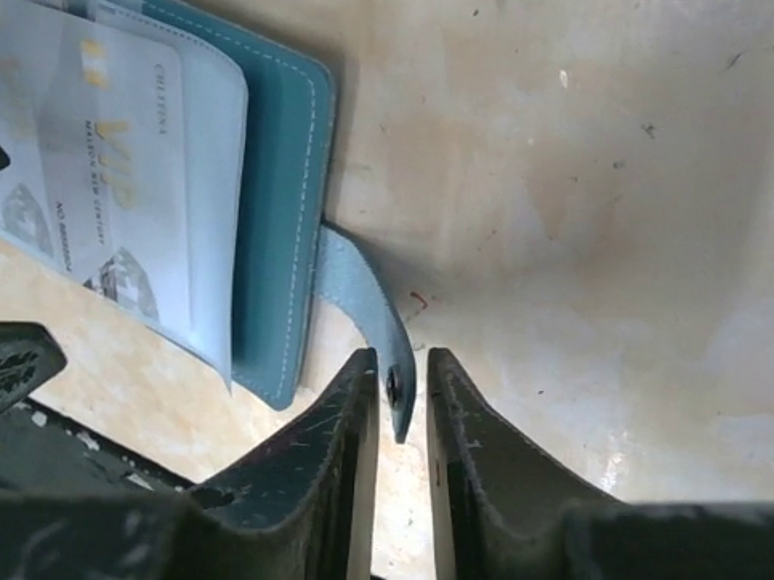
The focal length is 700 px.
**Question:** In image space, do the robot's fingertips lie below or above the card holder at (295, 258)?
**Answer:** below

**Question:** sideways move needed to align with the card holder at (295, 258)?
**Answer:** left 2.8 centimetres

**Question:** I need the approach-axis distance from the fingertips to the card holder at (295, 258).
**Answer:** roughly 3.5 centimetres

